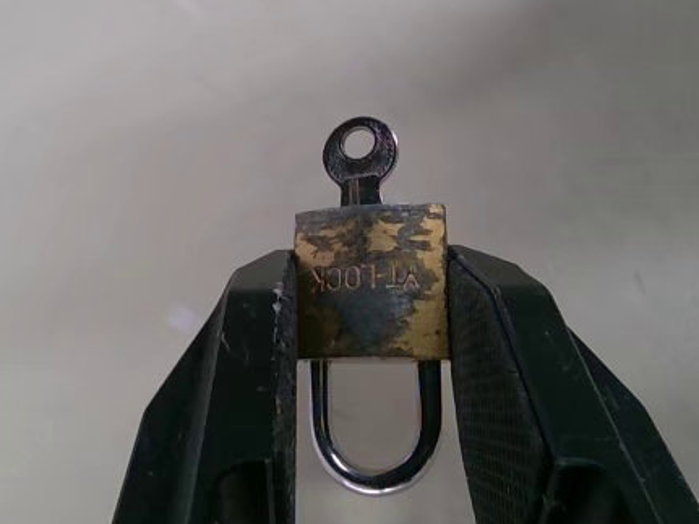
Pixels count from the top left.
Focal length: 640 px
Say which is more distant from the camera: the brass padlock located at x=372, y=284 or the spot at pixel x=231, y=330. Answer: brass padlock located at x=372, y=284
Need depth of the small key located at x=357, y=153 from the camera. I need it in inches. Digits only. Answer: 4.0
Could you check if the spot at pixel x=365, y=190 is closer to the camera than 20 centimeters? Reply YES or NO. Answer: YES
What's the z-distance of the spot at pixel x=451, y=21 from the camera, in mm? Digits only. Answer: 132
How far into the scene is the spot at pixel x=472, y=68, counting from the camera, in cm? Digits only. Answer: 12.7
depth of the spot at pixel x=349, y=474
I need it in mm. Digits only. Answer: 92
